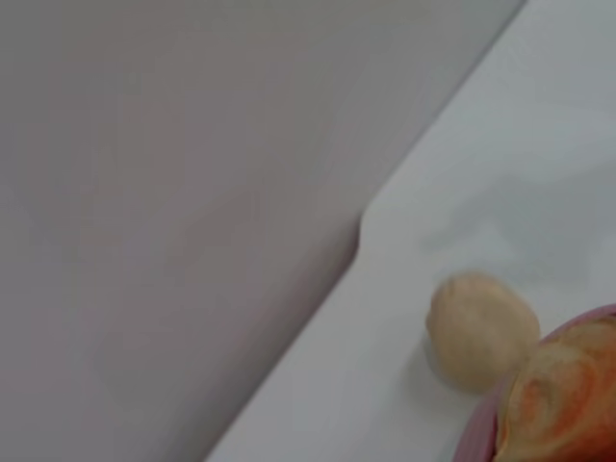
1. What distance separates the surface at [119, 295] from the camera?
33.1 cm.
2. Estimate the camera's range to the surface at [512, 114].
47.9 cm.
3. Estimate the distance from the camera to the small beige bun located at [481, 330].
30.9 cm.
4. From the surface at [599, 66], how far is the small beige bun located at [481, 330]?
28.7 cm.
5. Of the surface at [551, 200] and the surface at [430, 15], which one is farther from the camera?
The surface at [430, 15].
6. What's the range from the camera to the surface at [599, 66]?
47.5 cm.
